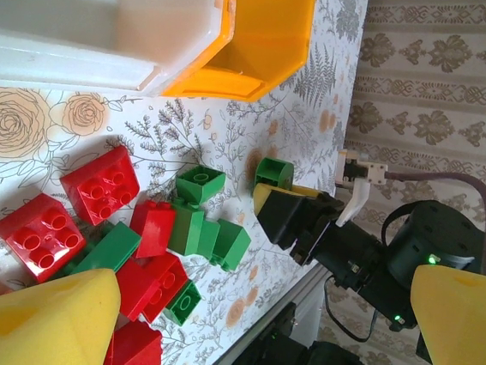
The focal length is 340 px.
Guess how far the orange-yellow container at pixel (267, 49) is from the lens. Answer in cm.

It's roughly 29.3cm from the lens.

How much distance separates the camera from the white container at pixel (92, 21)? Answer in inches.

I'd say 7.9in.

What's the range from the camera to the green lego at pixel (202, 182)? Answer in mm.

Depth: 290mm.

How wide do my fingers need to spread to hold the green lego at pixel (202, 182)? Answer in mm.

It's about 43mm across.

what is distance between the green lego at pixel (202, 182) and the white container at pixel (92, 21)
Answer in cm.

14.6cm or so.

